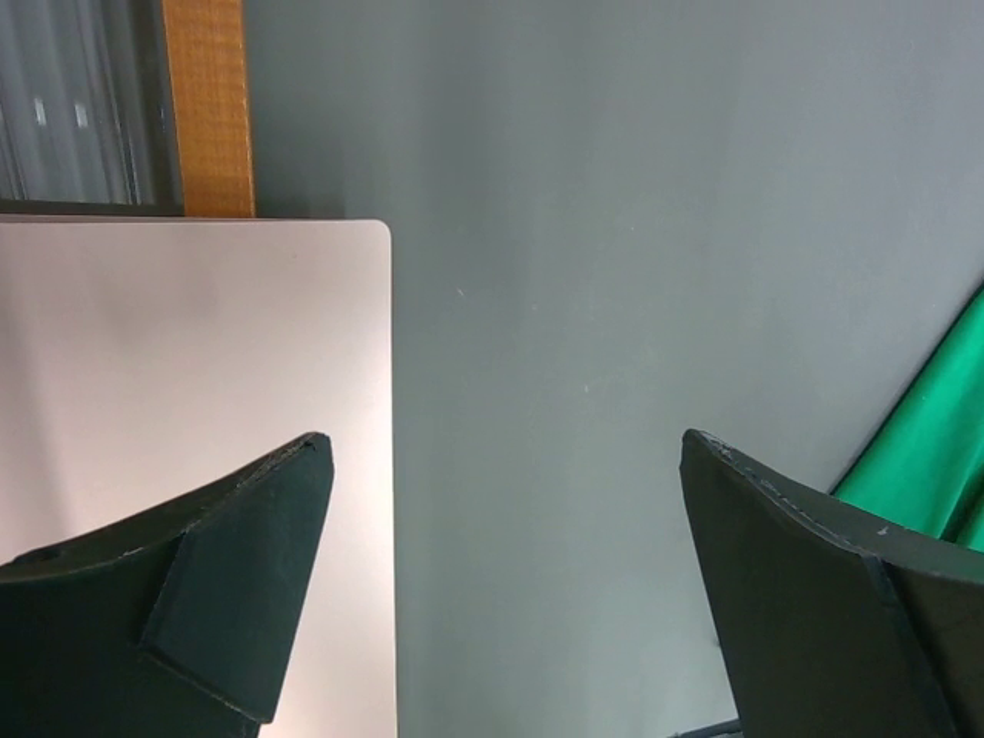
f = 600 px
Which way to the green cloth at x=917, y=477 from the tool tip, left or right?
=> right
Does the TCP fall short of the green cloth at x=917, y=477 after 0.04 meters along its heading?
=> yes
